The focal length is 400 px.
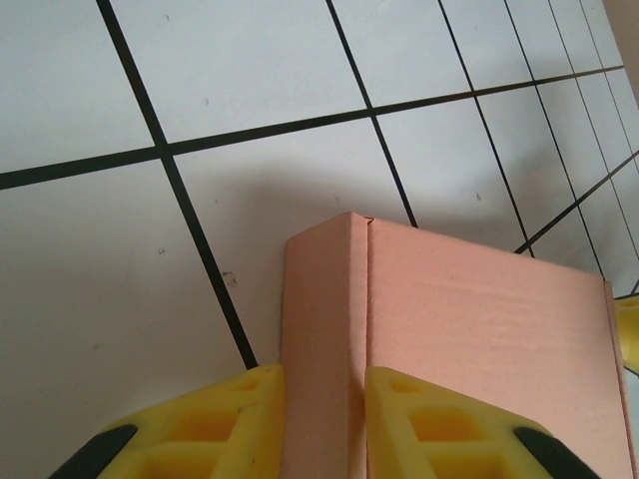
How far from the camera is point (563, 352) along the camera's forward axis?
0.154m

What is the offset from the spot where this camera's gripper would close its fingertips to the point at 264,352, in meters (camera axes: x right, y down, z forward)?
(-0.019, 0.002, 0.034)

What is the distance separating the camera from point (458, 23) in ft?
0.816

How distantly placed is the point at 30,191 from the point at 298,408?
3.54 inches

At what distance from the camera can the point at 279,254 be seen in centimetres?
13.8

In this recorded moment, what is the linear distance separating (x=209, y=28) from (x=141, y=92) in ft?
0.126

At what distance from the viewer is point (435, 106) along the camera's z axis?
0.705 feet

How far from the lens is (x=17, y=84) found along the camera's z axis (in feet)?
0.331

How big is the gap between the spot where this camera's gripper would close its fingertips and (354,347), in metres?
0.012

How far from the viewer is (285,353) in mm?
125

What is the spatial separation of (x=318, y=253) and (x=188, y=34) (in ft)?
0.287

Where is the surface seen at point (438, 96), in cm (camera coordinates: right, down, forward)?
(6.8, -8.1, 21.9)

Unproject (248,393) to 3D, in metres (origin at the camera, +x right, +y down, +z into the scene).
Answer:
(-0.013, 0.029, 0.076)

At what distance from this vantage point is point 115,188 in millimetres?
110

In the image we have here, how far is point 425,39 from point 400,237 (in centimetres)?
16.1

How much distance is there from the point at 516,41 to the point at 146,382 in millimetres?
337

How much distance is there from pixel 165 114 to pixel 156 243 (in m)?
0.041

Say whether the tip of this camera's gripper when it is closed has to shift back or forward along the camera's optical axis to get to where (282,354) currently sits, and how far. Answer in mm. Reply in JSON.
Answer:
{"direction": "forward", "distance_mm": 33}

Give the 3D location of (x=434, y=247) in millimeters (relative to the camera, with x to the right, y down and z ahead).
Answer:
(36, 2, 122)

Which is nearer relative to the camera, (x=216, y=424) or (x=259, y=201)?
(x=216, y=424)

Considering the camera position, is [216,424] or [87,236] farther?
[87,236]

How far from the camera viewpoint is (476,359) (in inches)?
4.88

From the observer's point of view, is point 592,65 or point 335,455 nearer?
point 335,455

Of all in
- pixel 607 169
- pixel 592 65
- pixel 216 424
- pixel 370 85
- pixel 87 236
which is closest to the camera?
pixel 216 424

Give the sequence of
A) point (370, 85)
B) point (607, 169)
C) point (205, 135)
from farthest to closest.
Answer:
point (607, 169)
point (370, 85)
point (205, 135)

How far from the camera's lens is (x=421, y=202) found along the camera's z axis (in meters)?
0.191

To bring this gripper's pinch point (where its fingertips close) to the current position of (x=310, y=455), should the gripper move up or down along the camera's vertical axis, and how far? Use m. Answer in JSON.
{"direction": "down", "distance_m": 0.020}
